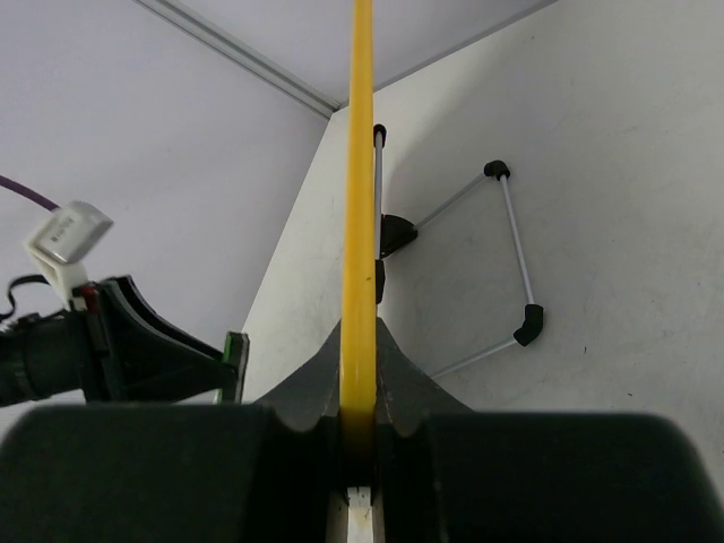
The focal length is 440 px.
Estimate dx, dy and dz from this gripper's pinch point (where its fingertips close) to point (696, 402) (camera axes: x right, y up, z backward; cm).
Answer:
(14.3, -3.6, -3.7)

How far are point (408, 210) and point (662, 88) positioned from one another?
0.233 metres

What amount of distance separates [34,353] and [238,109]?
0.555m

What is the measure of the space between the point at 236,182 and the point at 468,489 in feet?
2.583

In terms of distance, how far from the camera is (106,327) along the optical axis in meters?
0.307

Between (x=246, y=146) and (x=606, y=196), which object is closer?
(x=606, y=196)

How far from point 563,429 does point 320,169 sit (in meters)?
0.730

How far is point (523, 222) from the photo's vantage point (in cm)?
30.9

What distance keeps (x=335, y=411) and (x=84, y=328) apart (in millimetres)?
296

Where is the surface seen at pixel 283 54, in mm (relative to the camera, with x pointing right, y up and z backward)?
(-128, 355, -700)

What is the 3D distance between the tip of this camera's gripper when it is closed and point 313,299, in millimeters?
411

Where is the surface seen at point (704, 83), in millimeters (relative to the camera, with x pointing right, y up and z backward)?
(186, 106, -238)

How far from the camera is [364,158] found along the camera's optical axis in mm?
105

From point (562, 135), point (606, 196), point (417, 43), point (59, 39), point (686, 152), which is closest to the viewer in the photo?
point (686, 152)

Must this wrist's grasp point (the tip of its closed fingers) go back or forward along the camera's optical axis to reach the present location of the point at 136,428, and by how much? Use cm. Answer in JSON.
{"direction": "back", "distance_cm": 11.7}

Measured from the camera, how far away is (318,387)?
87 millimetres

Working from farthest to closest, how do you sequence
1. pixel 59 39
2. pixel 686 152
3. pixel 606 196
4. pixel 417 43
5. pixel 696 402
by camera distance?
1. pixel 59 39
2. pixel 417 43
3. pixel 606 196
4. pixel 686 152
5. pixel 696 402

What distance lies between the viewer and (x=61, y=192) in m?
0.649

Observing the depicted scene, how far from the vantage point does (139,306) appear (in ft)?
1.070

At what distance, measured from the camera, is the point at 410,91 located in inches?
21.90

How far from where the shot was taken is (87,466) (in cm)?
3.0

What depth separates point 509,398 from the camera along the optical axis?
0.865 feet

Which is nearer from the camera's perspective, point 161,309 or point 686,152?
point 686,152

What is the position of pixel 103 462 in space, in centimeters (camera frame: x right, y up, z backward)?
(-1.8, -1.3, -3.1)

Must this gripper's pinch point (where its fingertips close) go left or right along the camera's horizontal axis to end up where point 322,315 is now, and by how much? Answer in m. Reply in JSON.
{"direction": "left", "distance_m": 0.046}

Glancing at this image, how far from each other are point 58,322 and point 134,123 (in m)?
0.477

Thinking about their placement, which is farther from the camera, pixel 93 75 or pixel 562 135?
pixel 93 75
